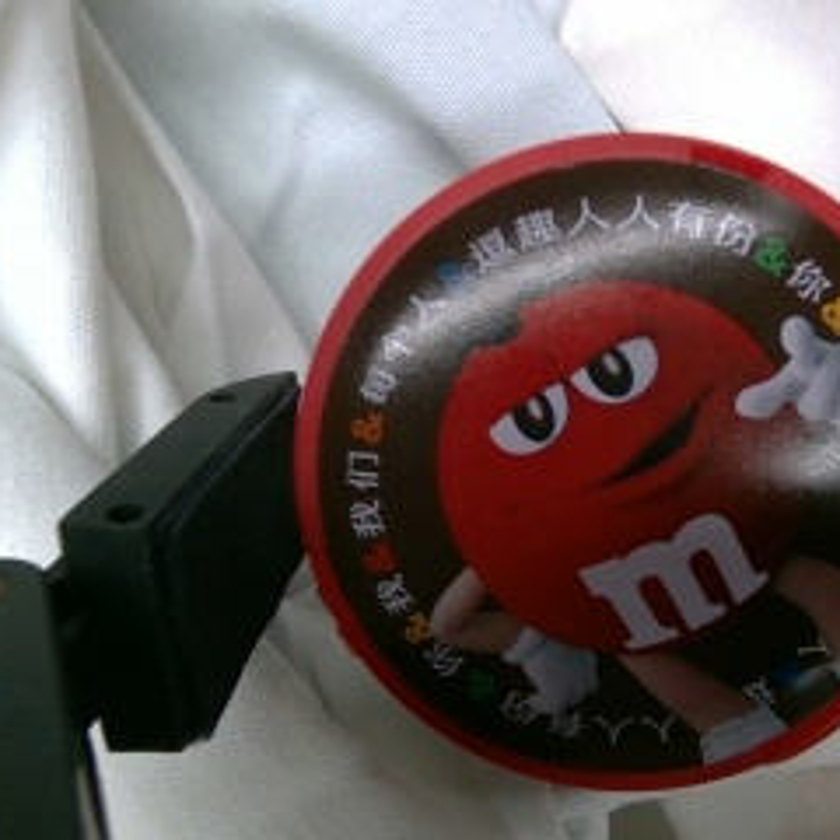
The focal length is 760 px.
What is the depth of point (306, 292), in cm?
14.7
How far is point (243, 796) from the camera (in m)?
0.099
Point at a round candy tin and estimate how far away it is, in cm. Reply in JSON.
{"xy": [631, 439], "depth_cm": 7.1}
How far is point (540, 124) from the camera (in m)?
0.138
